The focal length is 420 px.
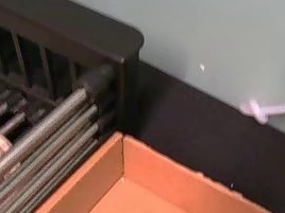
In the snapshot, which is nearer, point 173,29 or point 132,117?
point 132,117

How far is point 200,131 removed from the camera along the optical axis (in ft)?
1.06

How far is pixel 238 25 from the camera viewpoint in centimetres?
29.9

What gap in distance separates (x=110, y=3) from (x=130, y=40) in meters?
0.13

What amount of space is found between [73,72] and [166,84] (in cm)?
10.8

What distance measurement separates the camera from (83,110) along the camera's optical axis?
0.24 meters

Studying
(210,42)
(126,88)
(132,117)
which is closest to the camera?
(126,88)

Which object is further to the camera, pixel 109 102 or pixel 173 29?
pixel 173 29

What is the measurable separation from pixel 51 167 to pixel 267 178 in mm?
151

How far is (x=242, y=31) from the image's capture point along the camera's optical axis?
30.0 cm

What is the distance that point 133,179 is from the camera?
28.5 cm

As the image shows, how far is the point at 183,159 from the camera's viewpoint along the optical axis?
30.4 centimetres

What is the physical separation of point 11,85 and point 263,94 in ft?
0.62

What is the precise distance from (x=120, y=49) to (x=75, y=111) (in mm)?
44

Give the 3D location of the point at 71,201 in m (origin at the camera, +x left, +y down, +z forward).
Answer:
(0.040, 0.055, 0.243)

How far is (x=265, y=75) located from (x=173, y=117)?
79 mm

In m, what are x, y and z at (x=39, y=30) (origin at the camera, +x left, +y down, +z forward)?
(0.060, -0.045, 0.267)

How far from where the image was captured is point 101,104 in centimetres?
25.5

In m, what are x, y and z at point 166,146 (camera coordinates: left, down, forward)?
(-0.018, 0.030, 0.313)

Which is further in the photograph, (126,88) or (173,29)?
(173,29)

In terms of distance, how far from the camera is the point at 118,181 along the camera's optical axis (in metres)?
0.29

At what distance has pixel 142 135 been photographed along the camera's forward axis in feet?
1.05

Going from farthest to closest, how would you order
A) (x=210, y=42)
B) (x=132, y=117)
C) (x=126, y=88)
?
1. (x=210, y=42)
2. (x=132, y=117)
3. (x=126, y=88)
